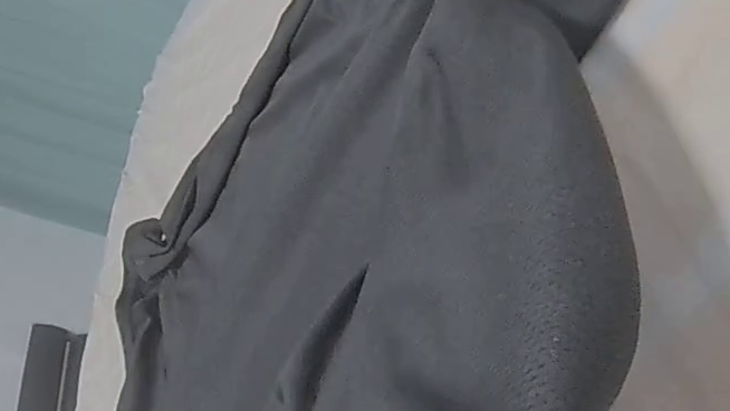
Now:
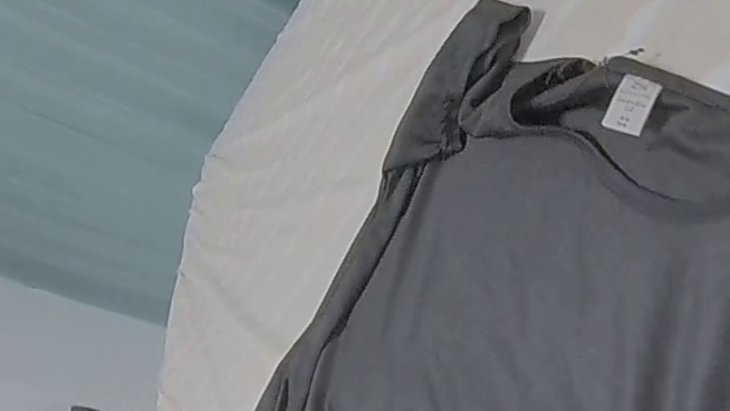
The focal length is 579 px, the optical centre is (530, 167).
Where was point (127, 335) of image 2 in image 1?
[80, 247]
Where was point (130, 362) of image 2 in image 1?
[79, 274]
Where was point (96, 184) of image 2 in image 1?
[54, 93]
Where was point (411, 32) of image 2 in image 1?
out of view
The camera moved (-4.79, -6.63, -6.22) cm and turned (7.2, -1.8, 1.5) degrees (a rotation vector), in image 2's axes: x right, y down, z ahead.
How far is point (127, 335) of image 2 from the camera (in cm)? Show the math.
Match in image 1: (80, 247)
Lens distortion: too large to triangulate
Estimated depth ≈ 220.5 cm
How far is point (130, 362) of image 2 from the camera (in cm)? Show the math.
Match in image 1: (79, 274)
Lens distortion: too large to triangulate
Estimated depth ≈ 214.0 cm
